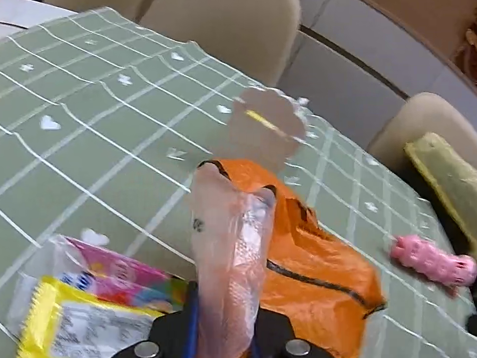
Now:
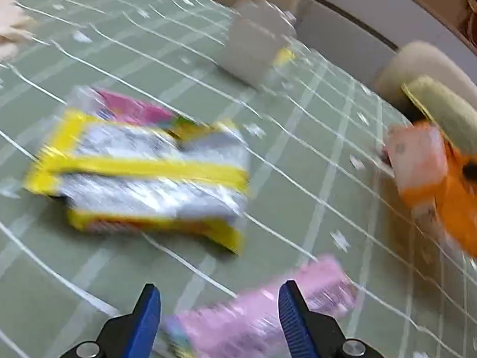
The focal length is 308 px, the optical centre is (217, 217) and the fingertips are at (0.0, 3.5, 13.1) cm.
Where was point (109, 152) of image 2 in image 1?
[96, 349]
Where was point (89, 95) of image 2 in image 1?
[61, 248]
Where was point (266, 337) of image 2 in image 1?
out of view
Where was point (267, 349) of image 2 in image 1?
out of view
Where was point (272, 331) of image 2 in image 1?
out of view
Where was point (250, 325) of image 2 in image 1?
out of view
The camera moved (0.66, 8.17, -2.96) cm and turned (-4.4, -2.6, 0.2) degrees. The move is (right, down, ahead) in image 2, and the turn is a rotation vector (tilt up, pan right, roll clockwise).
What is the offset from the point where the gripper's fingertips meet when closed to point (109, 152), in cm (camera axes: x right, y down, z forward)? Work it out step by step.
Match in image 1: (96, 349)
Lens distortion: too large to triangulate
Depth ≈ 15.3 cm
Right of the camera ≈ -5.7 cm
Down from the camera ≈ -3.5 cm
From the fingertips = (right, down, depth) - fingertips = (-5.7, -3.5, 15.3) - (0.0, 3.5, 13.1) = (-5.7, -7.0, 2.2) cm
Between the fingers? no
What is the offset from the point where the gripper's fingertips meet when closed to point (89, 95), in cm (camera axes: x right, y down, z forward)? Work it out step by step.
Match in image 1: (61, 248)
Lens distortion: too large to triangulate
Depth ≈ 17.3 cm
Right of the camera ≈ -8.1 cm
Down from the camera ≈ -7.8 cm
From the fingertips = (right, down, depth) - fingertips = (-8.1, -7.8, 17.3) - (0.0, 3.5, 13.1) = (-8.1, -11.3, 4.2) cm
Between the fingers? no
